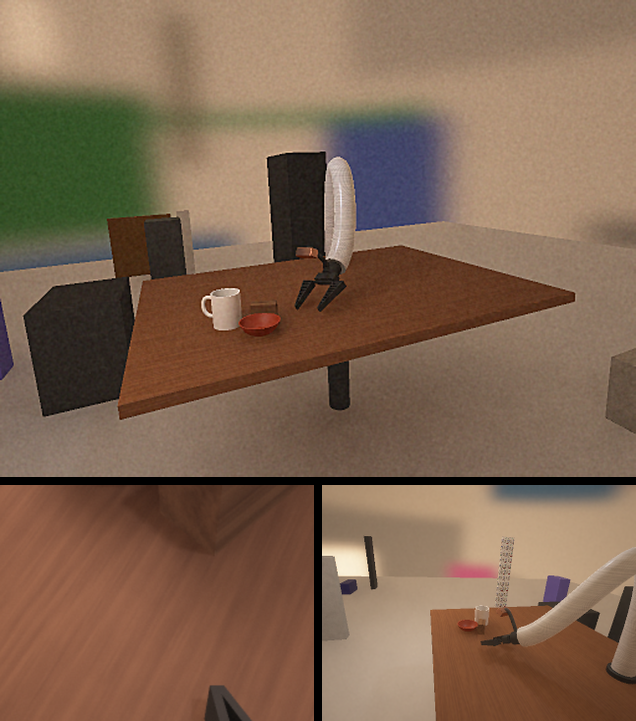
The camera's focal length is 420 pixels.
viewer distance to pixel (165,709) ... 14.5 cm
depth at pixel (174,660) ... 15.4 cm
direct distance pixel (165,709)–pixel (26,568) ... 8.6 cm
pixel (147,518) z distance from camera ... 18.8 cm
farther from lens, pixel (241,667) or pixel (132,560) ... pixel (132,560)
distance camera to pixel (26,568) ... 17.9 cm
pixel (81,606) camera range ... 16.8 cm
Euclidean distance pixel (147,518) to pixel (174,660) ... 6.9 cm
